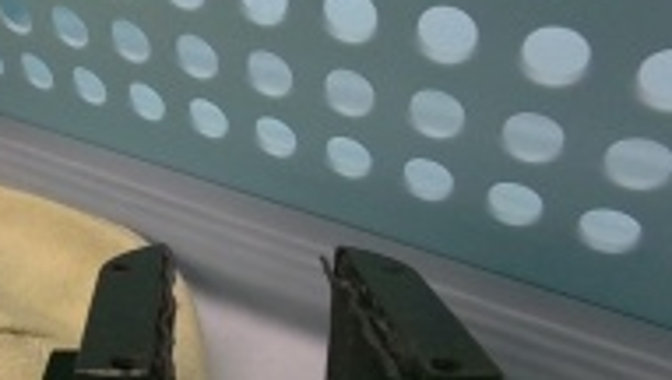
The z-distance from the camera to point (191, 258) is 16 cm.
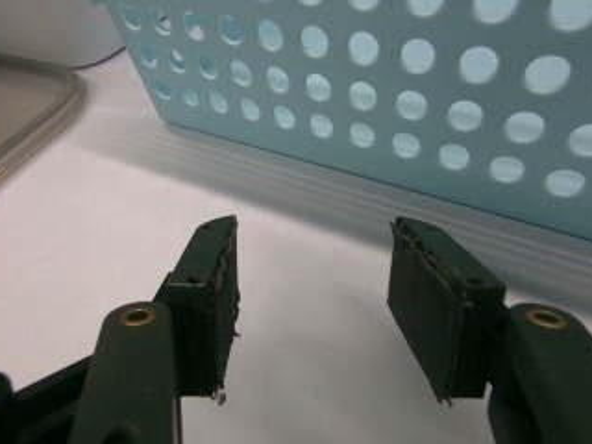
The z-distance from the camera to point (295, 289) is 13 cm.
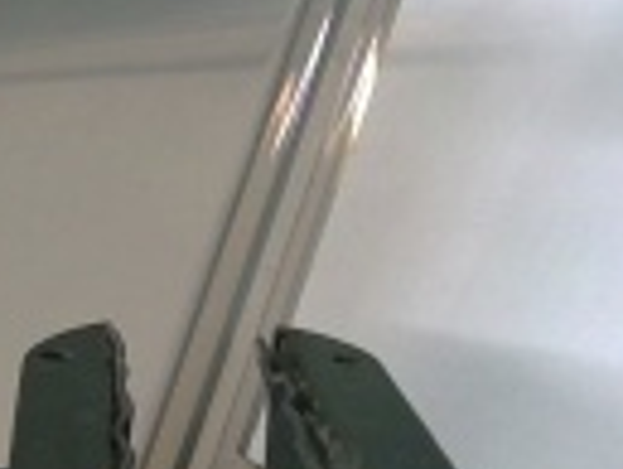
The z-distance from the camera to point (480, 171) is 14 cm.
